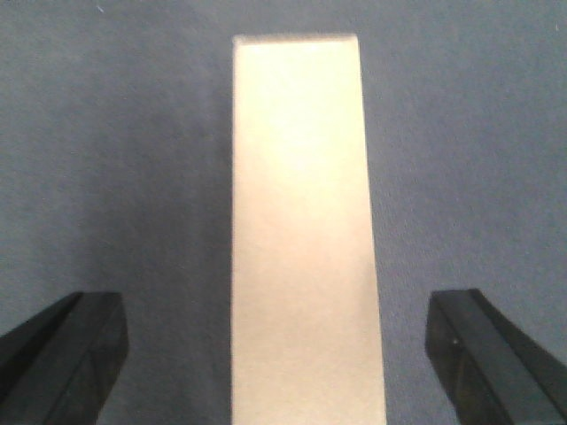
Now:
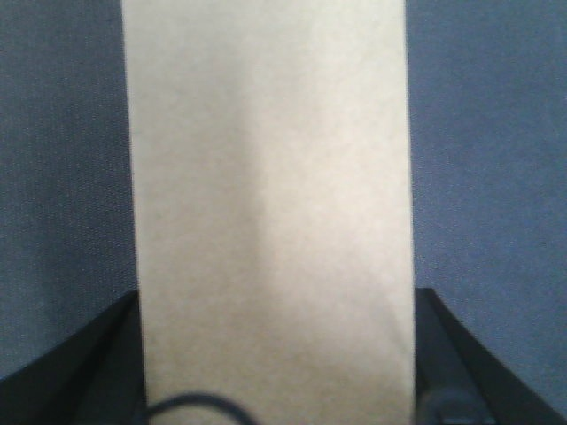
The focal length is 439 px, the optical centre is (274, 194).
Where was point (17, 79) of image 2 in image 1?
[83, 184]
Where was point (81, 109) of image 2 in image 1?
[140, 204]
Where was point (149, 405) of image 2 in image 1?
out of view
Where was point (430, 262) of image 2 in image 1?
hidden
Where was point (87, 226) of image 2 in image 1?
[152, 313]
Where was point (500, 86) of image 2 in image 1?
[535, 135]
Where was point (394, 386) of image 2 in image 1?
out of view
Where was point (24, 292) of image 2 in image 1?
hidden
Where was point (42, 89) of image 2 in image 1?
[105, 191]
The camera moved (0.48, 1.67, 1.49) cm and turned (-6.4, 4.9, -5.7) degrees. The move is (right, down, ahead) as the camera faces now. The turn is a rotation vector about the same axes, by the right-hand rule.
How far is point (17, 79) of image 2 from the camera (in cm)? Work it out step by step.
Match in image 1: (83, 184)
Lens distortion: small
Corrected for the turn = (83, 184) rotated by (6.4, -4.9, 5.7) degrees = (39, 111)
Disparity in y = 111 − 79 = 32 px
Pixels from centre = 111 − 194 = -83 px
Depth = (focal length × move down − pixels from centre × move ahead) / disparity = (439 × 1.67 − (-83) × 1.49) / 32 = (733.13 − (-123.67)) / 32 = 856.8 / 32 = 26.8 cm
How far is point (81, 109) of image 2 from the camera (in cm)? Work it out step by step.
Match in image 1: (140, 204)
Lens distortion: small
Corrected for the turn = (140, 204) rotated by (6.4, -4.9, 5.7) degrees = (99, 139)
Disparity in y = 139 − 109 = 30 px
Pixels from centre = 139 − 194 = -55 px
Depth = (focal length × move down − pixels from centre × move ahead) / disparity = (439 × 1.67 − (-55) × 1.49) / 30 = (733.13 − (-81.95)) / 30 = 815.08 / 30 = 27.2 cm
